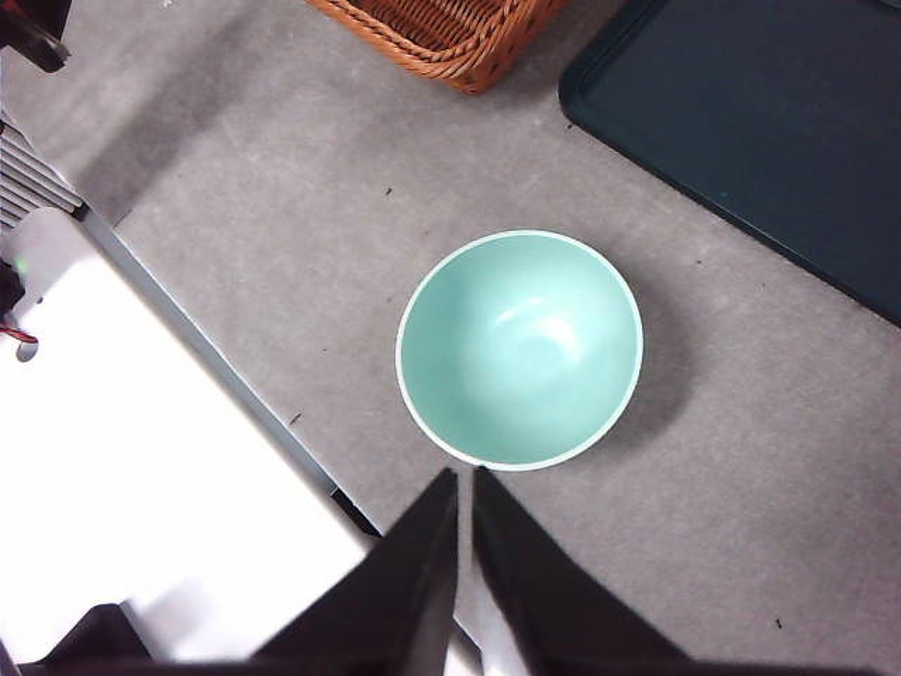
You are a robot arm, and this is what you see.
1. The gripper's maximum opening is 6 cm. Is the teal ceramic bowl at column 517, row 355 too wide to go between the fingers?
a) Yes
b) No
a) Yes
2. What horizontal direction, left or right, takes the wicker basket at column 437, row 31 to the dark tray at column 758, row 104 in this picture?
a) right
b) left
a) right
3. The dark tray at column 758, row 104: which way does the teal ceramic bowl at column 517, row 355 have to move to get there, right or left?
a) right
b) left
a) right
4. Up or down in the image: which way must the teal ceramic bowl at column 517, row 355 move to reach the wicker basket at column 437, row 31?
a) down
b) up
b) up
